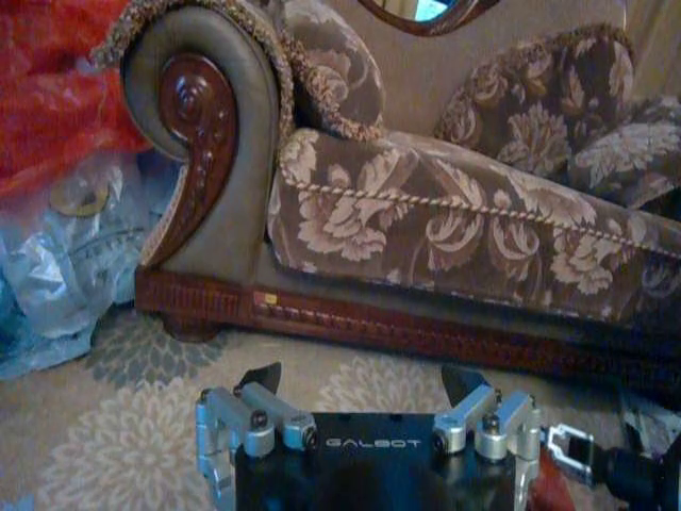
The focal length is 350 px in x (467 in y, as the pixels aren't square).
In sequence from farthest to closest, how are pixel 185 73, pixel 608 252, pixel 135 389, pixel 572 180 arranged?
pixel 572 180
pixel 608 252
pixel 135 389
pixel 185 73

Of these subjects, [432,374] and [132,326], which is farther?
[432,374]

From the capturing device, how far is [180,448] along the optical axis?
695 mm

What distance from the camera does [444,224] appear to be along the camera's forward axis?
0.77 m

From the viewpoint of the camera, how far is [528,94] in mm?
1346

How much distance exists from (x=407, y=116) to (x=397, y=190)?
0.81 metres

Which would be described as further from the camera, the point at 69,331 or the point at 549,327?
the point at 549,327

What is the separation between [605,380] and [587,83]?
0.89 m

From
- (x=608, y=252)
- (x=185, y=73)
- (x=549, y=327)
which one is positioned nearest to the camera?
(x=185, y=73)

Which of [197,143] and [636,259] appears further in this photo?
[636,259]

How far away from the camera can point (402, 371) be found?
1036mm

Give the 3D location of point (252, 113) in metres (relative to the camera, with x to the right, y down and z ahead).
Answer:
(-0.191, -0.223, 0.710)

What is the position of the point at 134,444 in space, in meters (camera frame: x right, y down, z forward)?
(-0.419, 0.277, 0.679)

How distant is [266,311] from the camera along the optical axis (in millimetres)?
868

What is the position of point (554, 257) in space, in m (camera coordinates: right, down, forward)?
(0.502, -0.001, 0.827)

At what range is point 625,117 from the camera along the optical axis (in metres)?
1.44

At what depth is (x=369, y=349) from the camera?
106.2cm

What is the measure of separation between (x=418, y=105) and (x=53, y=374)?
138.1cm

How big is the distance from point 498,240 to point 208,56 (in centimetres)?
68.5

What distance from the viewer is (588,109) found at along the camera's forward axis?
1.40 m

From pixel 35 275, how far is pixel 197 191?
33.4 centimetres

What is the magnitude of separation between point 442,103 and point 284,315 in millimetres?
1042

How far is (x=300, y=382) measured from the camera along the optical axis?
904mm
